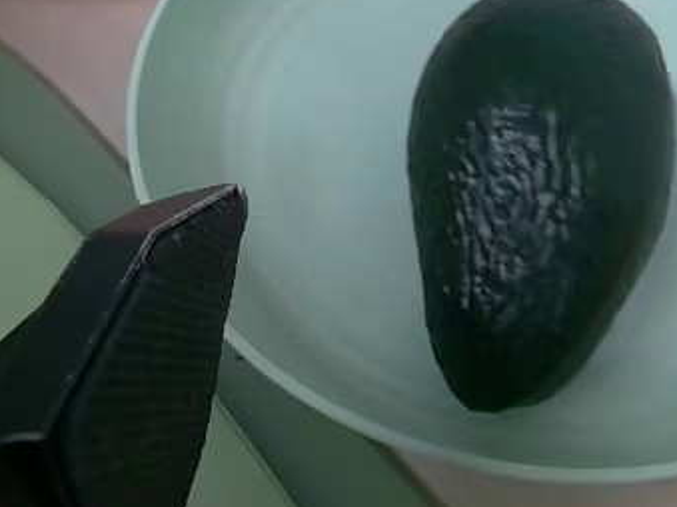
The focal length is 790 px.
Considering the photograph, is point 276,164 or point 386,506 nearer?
point 386,506

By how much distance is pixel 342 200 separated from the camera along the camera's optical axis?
191 millimetres

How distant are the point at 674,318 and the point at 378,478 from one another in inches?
2.84

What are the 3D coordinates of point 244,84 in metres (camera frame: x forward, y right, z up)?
(0.208, -0.024, 0.045)

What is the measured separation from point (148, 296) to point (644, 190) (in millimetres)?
105

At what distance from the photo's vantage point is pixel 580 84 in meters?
0.147

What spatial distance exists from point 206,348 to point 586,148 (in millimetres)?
85

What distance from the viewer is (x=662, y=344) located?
0.165 meters

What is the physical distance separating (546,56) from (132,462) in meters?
0.112

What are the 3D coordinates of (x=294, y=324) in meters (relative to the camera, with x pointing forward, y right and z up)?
(0.175, -0.009, -0.015)

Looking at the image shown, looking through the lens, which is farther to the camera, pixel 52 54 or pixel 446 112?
pixel 52 54

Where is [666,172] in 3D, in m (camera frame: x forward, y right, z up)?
(0.152, 0.066, 0.016)

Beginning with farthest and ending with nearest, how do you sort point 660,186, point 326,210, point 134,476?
point 326,210
point 660,186
point 134,476

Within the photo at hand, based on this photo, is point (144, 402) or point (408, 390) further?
point (408, 390)

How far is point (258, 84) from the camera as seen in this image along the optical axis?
0.687ft

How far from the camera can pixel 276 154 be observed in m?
0.199

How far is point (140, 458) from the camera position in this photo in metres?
0.074

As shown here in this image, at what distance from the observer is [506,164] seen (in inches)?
5.72

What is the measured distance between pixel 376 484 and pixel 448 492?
0.047 ft

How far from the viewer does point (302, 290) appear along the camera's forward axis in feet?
0.588

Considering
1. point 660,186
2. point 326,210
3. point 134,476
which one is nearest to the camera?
point 134,476

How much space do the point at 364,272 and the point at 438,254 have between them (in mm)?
34

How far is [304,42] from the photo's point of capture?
21.7 cm
